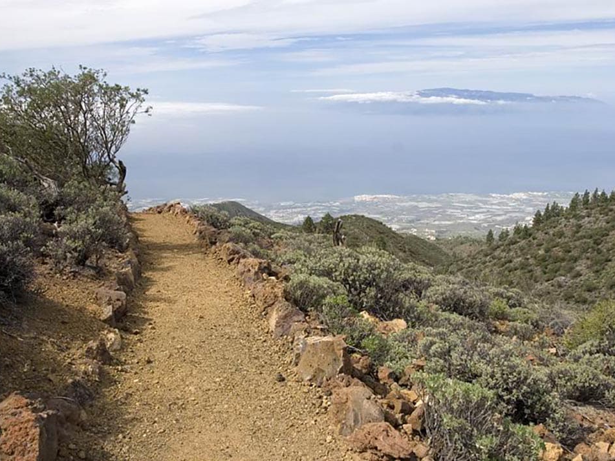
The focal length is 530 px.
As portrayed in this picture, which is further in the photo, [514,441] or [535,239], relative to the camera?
[535,239]

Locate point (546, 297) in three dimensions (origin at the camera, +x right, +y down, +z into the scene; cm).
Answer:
(1260, 355, 2823)

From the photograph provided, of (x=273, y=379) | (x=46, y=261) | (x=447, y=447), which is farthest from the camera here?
(x=46, y=261)

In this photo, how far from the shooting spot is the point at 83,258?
8.26m

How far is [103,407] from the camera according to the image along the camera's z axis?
465cm

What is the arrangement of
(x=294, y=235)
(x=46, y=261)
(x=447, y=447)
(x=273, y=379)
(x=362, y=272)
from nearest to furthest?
1. (x=447, y=447)
2. (x=273, y=379)
3. (x=46, y=261)
4. (x=362, y=272)
5. (x=294, y=235)

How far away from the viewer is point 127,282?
8.25 meters

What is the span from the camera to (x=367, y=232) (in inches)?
1852

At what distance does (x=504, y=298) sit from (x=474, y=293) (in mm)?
2661

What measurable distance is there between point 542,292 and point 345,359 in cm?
2749

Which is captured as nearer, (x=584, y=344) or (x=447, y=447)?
(x=447, y=447)

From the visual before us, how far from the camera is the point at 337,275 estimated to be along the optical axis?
9.59 m

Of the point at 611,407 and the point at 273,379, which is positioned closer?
the point at 273,379

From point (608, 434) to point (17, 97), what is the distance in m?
16.4

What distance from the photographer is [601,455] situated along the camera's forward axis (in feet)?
16.5

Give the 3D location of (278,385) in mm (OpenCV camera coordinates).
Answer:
(-299, 1592, 5432)

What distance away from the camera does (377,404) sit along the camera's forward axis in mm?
4620

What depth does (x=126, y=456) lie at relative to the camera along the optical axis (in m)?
3.99

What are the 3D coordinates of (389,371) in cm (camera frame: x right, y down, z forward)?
(89, 154, 580)

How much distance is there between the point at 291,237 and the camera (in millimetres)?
17758

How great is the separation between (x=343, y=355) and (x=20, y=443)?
2.97 meters

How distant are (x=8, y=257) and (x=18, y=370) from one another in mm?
1988

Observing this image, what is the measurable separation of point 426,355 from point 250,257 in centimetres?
457
